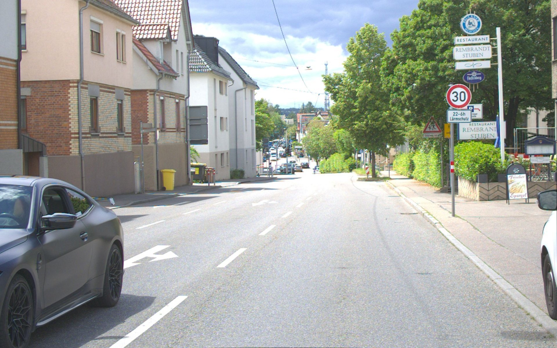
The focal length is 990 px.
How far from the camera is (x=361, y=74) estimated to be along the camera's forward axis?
234ft

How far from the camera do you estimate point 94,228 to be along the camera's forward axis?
32.8ft

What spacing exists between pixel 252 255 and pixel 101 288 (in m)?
6.73

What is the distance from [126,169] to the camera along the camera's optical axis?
41.9m

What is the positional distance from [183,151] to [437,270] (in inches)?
1637

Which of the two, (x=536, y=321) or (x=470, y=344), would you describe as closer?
(x=470, y=344)

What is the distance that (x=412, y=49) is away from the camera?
1637 inches

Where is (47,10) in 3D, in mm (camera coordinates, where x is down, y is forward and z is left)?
(-5828, 36478, 8398)

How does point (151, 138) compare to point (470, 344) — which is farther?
point (151, 138)

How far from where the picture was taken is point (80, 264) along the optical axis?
359 inches

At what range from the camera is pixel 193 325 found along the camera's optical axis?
960 cm

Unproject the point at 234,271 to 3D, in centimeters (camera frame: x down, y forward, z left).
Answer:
(144, 1421, 60)

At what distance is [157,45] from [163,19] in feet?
11.2

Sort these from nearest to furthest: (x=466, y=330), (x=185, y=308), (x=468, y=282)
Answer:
(x=466, y=330) → (x=185, y=308) → (x=468, y=282)

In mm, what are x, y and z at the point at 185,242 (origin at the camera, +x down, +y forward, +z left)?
(1367, 19099, 1755)

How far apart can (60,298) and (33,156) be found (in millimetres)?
24665

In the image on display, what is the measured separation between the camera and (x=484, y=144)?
36.7 m

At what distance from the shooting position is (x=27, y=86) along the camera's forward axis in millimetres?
29976

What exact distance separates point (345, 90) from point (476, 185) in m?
38.3

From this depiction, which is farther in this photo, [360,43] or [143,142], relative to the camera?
[360,43]

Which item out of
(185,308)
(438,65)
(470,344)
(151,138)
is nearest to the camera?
(470,344)

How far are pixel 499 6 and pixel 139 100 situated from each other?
19250 millimetres

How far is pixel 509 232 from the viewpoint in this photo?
64.5ft
